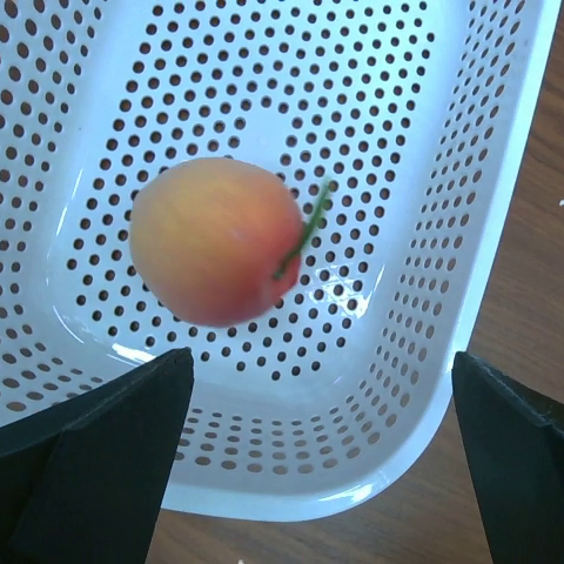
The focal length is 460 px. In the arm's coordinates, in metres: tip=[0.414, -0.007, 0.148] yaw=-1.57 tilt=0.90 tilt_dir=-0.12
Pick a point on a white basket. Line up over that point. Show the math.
White basket: pixel (457, 235)
Where the gripper would land: (298, 337)
Gap right in the picture ~ 0.073 m
Gap up in the picture ~ 0.054 m
Picture right, in the arm's axes = (cos(yaw), sin(yaw)) = (cos(-1.57), sin(-1.57)) = (0.001, -1.000)
Picture up, in the arm's axes = (-sin(yaw), cos(yaw)) = (1.000, 0.001)
Move = gap right * picture right + gap up * picture up = 0.073 * (0.001, -1.000) + 0.054 * (1.000, 0.001) = (0.054, -0.073) m
Target = tip + move = (0.414, -0.007) + (0.054, -0.073) = (0.468, -0.080) m
Length of the move = sqrt(0.054**2 + (-0.073)**2) = 0.091 m
Lined up before the move (within 0.02 m)? 0.091 >= 0.02, so no
